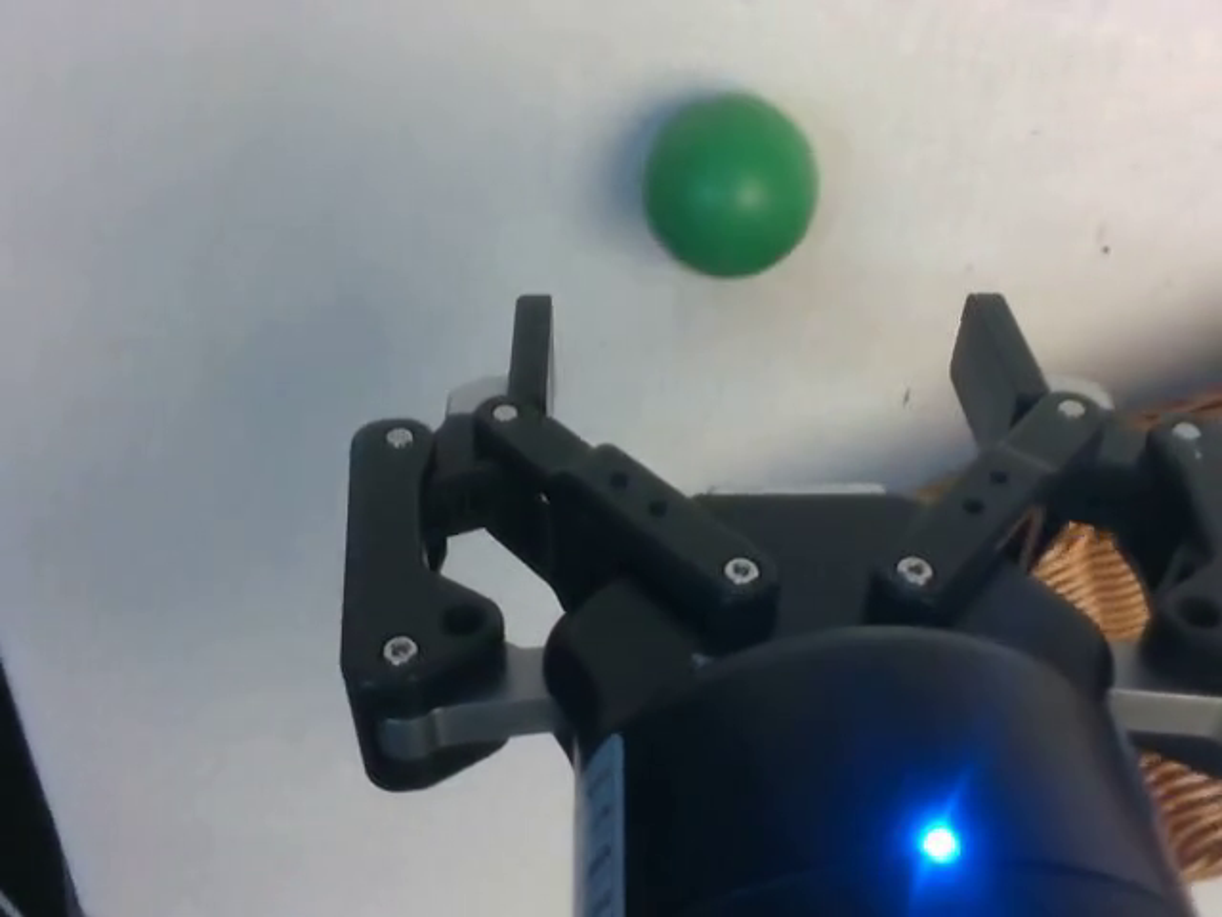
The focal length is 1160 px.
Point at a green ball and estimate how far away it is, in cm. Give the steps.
Position in the image: (732, 176)
Edge pixels: (667, 247), (792, 123)
Apparent size = sqrt((792 - 667)**2 + (247 - 123)**2) = 176 px
True size ~ 4.0 cm
Depth = focal length * true size / apparent size = 1160 * 4.0 / 176 = 26.4 cm
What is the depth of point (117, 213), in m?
0.32
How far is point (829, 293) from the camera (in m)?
0.33
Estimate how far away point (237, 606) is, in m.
0.41
